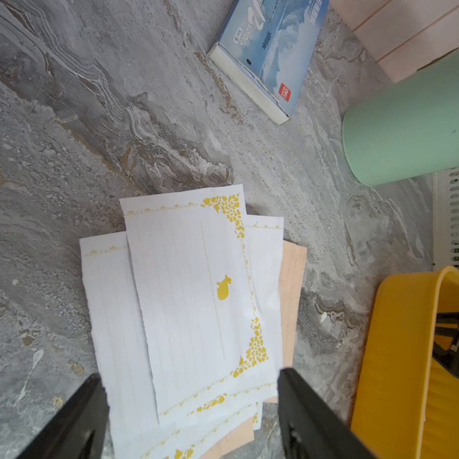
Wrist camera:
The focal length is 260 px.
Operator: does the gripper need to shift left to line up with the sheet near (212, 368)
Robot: no
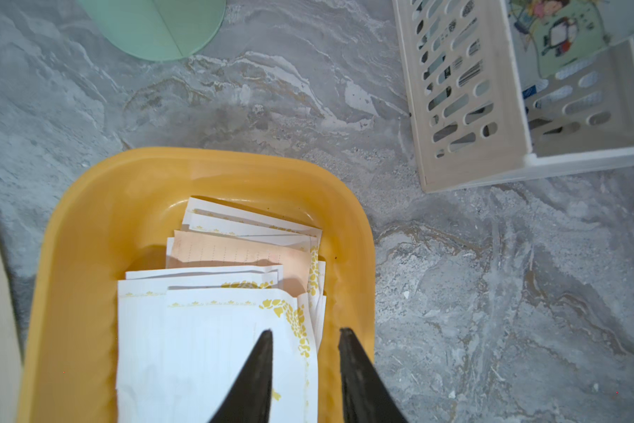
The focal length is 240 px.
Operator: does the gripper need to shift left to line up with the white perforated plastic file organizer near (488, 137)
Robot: no
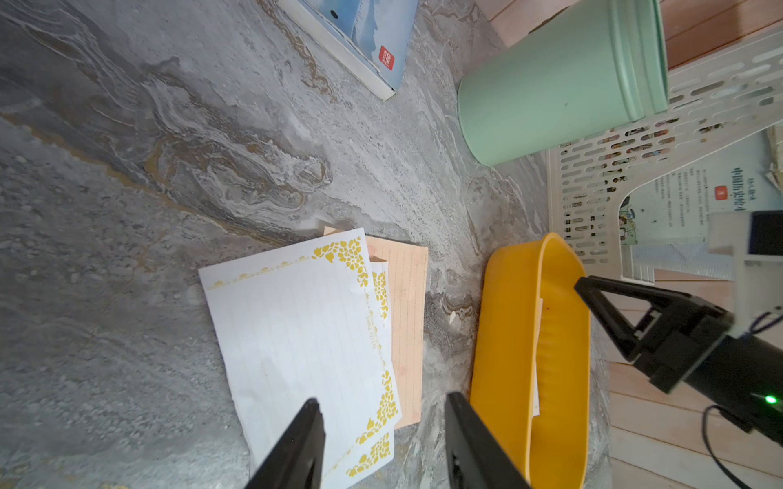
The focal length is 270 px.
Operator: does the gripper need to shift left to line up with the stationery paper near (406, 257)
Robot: no
